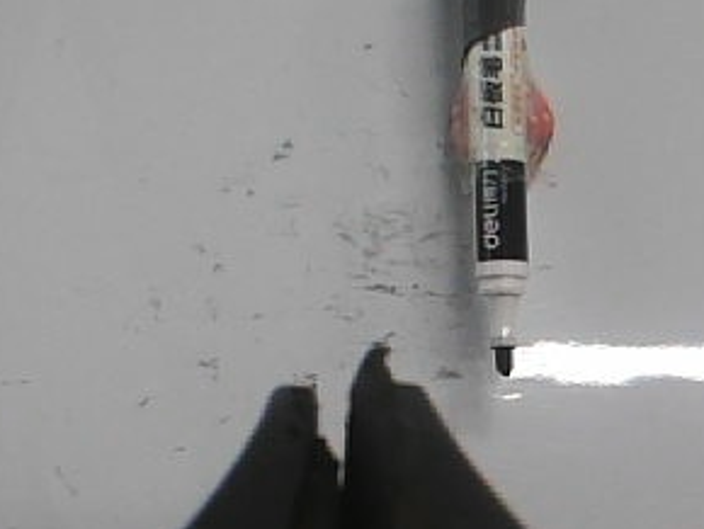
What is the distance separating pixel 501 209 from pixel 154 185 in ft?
0.357

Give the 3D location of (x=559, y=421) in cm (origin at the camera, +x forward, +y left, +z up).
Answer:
(34.1, -5.9, -4.4)

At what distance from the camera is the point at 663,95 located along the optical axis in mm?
352

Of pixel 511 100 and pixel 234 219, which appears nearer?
pixel 511 100

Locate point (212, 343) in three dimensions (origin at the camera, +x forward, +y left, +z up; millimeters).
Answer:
(351, 41, -23)

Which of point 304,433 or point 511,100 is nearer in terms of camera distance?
point 304,433

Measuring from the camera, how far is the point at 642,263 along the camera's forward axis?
0.345 m

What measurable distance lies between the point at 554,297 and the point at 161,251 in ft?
0.384

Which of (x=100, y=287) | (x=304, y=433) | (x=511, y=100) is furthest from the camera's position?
(x=100, y=287)

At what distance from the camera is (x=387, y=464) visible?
0.344ft

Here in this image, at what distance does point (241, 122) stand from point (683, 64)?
134 mm

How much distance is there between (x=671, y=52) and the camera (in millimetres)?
354

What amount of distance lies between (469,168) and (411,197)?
0.101ft

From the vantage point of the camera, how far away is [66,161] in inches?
14.30

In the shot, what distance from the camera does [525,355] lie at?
0.344 meters

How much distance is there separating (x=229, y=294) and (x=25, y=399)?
0.218 feet

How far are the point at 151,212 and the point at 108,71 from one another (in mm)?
47

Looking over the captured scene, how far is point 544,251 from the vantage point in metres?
0.348

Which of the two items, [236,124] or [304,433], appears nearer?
[304,433]

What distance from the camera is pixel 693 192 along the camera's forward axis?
13.67 inches

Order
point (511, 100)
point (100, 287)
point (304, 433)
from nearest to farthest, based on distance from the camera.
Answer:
point (304, 433) → point (511, 100) → point (100, 287)

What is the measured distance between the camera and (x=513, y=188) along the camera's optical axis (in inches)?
12.61

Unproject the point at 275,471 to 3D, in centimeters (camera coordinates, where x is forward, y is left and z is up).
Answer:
(10.5, 0.7, -1.8)
